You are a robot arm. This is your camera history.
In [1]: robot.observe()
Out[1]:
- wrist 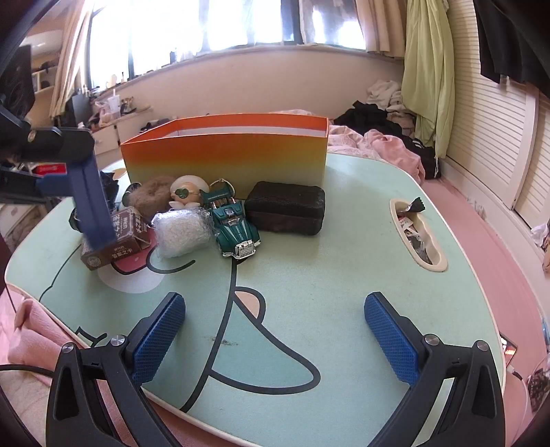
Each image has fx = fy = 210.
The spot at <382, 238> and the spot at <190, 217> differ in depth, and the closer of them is the spot at <190, 217>.
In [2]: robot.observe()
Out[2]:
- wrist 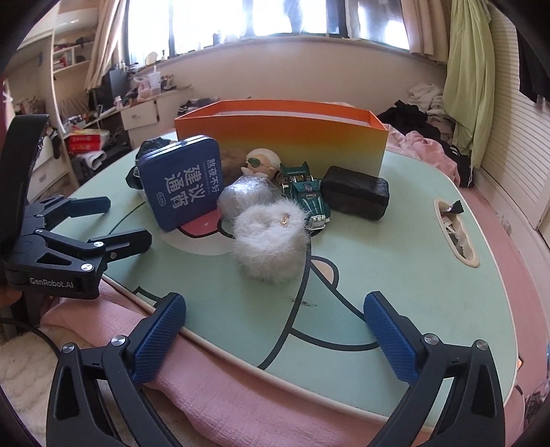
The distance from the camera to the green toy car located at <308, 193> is 0.17 m.
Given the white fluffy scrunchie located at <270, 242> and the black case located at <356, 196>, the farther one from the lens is the black case.
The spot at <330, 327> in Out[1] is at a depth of 0.11 m.
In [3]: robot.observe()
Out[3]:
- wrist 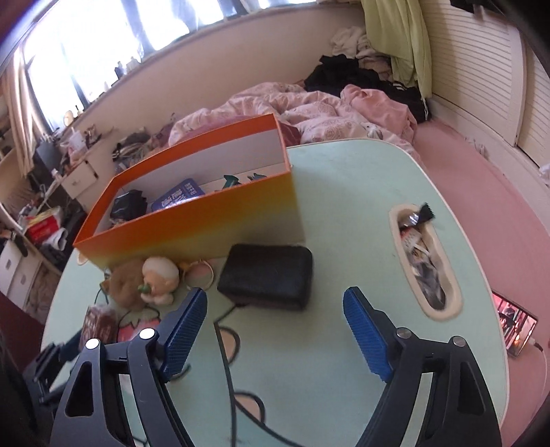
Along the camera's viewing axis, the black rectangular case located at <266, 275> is 0.15 m out.
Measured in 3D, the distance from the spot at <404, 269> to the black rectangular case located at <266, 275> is 0.12 m.
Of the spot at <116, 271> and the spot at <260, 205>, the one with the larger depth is the spot at <116, 271>.
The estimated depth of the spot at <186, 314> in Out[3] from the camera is 0.09 m.
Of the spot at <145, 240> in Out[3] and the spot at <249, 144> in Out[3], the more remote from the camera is the spot at <249, 144> in Out[3].
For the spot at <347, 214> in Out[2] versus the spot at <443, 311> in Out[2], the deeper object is the spot at <347, 214> in Out[2].
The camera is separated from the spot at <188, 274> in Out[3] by 0.19 m.
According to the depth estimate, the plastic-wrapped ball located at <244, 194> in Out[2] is 0.15 m from the camera.
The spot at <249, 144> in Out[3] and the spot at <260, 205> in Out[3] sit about 0.13 m from each other.
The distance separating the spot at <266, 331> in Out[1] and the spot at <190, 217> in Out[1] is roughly 0.09 m.
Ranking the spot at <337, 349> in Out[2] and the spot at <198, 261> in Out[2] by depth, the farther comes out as the spot at <198, 261> in Out[2].
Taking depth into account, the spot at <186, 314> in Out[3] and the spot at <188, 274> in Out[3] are 0.11 m apart.
